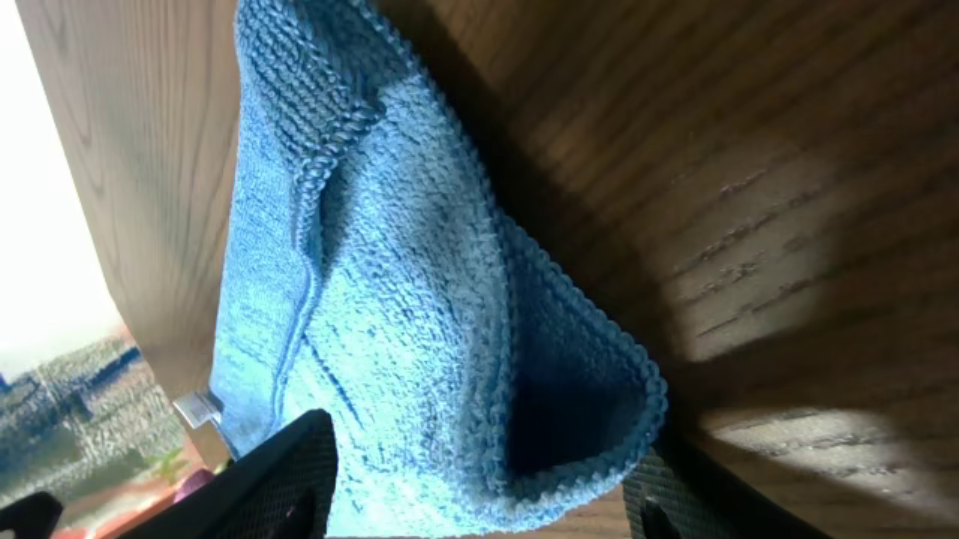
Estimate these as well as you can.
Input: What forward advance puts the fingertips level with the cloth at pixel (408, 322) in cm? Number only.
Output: 3
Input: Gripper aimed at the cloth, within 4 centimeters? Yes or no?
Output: Yes.
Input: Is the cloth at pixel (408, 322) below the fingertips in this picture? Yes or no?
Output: No.
